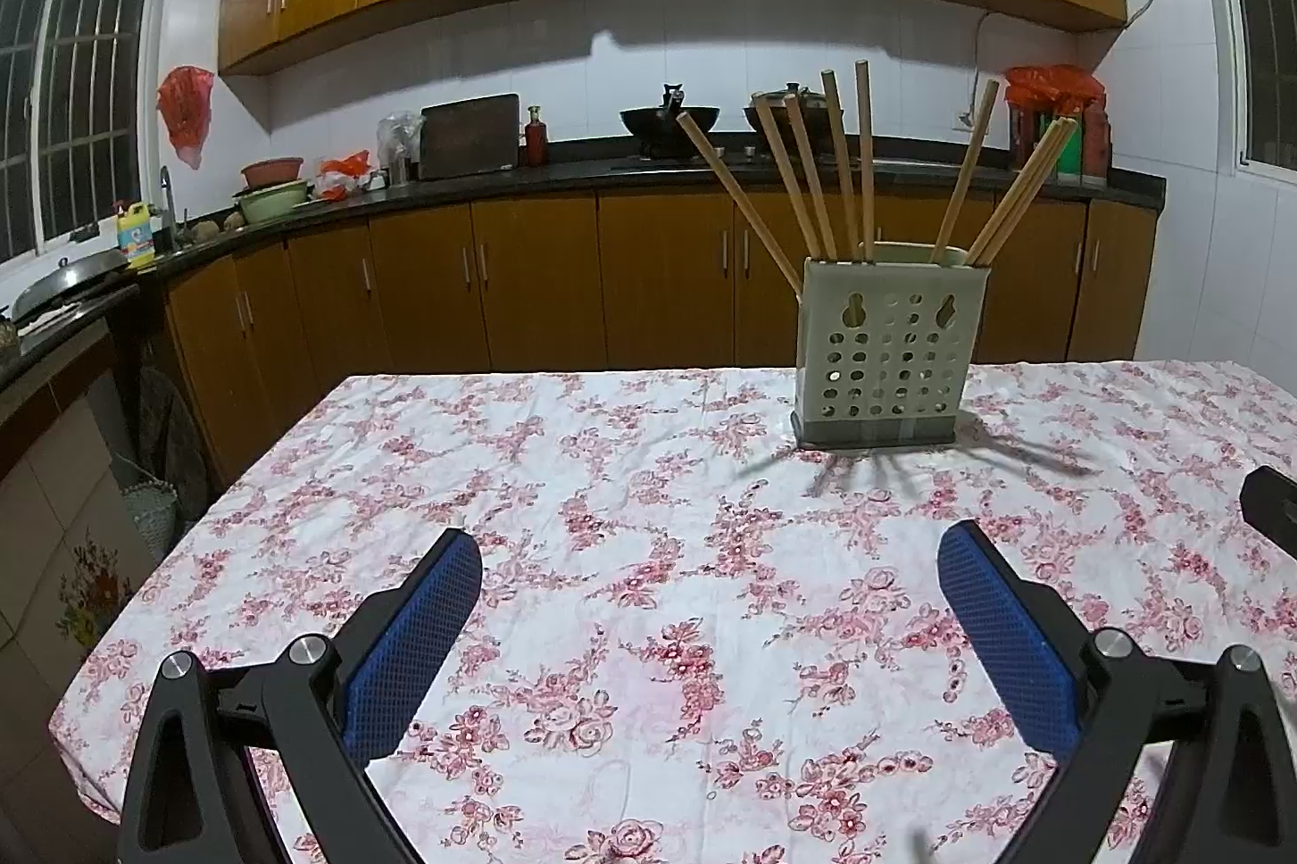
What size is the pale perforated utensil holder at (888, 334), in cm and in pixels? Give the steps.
True size: about 15.7 cm
Opposite edges: (884, 446), (897, 243)
Size in the image = sqrt((897 - 884)^2 + (446 - 243)^2) = 203 px
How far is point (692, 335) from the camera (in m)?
1.63
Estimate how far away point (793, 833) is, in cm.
15.1
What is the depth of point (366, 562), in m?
0.28
